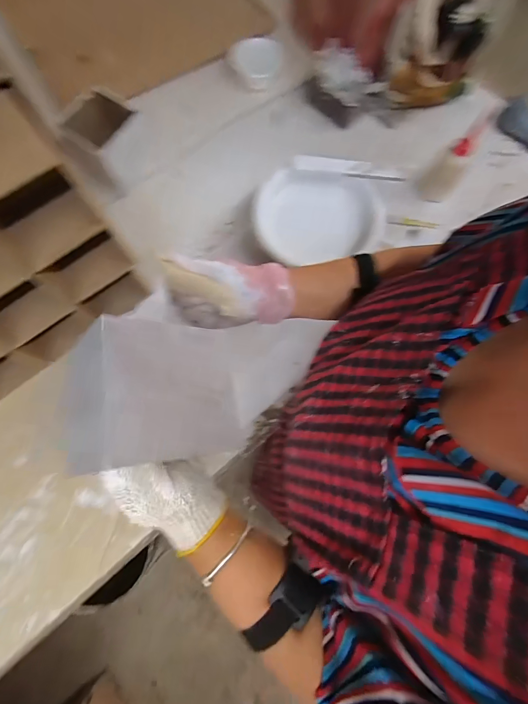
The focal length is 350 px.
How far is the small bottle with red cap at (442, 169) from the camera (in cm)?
66.6
